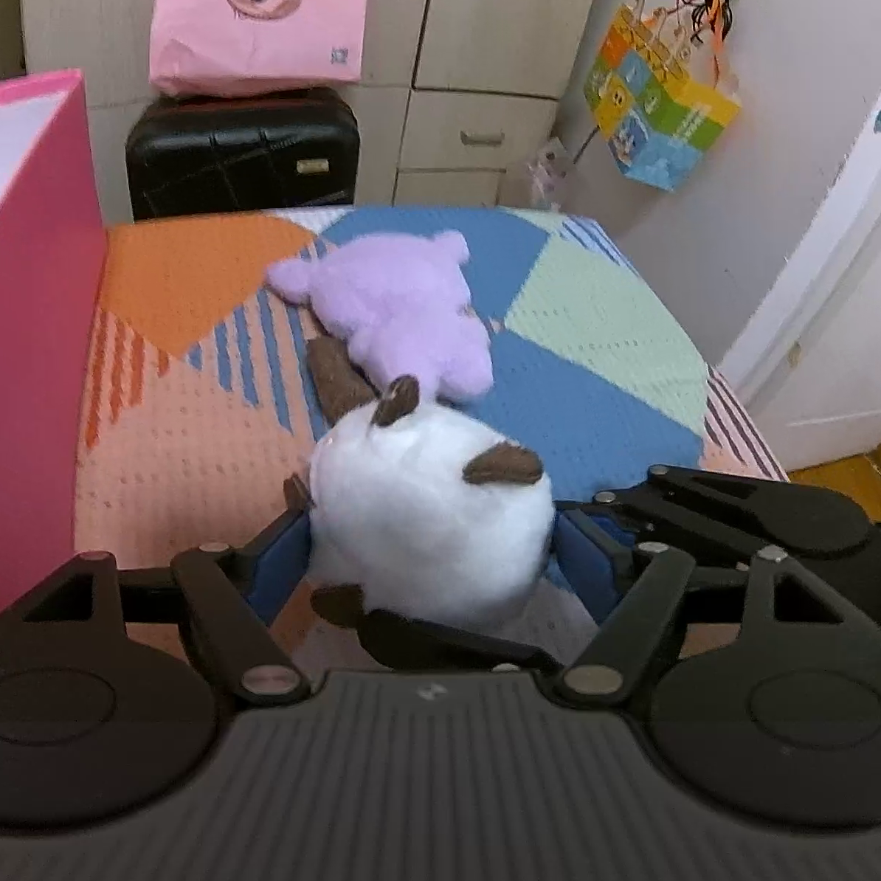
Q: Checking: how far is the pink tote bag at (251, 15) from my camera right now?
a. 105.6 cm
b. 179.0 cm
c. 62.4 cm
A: c. 62.4 cm
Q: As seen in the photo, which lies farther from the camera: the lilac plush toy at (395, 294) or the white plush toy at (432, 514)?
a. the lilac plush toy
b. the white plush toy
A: a. the lilac plush toy
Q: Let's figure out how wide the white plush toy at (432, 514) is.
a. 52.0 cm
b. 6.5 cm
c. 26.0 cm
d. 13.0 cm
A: b. 6.5 cm
